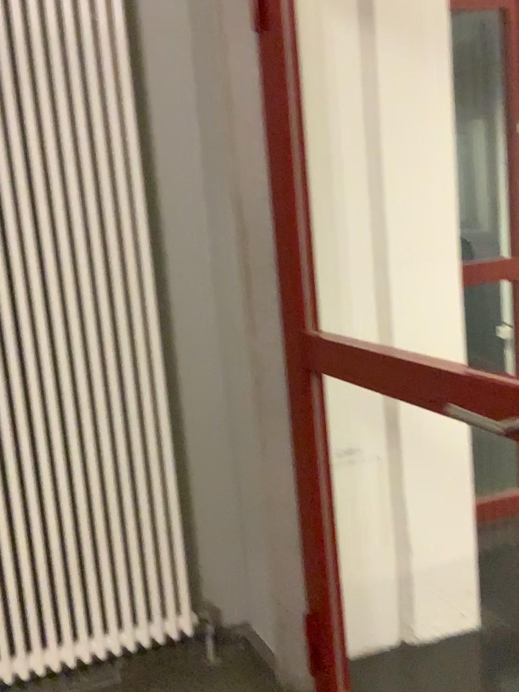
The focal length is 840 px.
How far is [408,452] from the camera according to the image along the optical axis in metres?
2.60

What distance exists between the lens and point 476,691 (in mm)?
2464

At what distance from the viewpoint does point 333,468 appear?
255cm

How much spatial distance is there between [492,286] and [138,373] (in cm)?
127

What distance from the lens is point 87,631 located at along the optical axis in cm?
255

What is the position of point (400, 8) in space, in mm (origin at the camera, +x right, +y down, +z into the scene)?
(402, -960, 2402)

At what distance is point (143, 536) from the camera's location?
8.29 ft

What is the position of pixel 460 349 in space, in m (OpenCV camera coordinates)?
(0.65, 0.01, 2.73)

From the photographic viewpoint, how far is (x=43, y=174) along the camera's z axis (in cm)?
232

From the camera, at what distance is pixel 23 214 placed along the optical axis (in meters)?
2.32

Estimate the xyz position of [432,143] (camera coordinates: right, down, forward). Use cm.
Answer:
(51, -60, 250)

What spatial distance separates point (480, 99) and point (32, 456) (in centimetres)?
184

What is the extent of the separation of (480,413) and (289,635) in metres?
1.36

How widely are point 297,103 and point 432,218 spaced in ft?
2.12

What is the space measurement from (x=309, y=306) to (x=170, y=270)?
636mm

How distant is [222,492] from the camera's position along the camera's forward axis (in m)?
2.71

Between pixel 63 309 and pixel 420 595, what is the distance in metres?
1.43

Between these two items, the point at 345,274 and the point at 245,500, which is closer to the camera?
the point at 345,274

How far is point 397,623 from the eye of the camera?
2.69 meters

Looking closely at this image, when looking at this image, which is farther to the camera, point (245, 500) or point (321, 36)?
point (245, 500)
